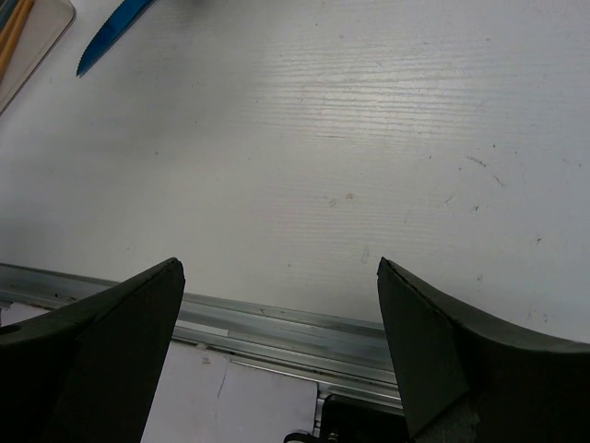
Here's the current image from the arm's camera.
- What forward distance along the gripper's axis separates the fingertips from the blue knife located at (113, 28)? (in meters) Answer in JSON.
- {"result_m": 0.28}
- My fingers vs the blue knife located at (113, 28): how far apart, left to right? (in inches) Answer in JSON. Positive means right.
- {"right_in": -7}
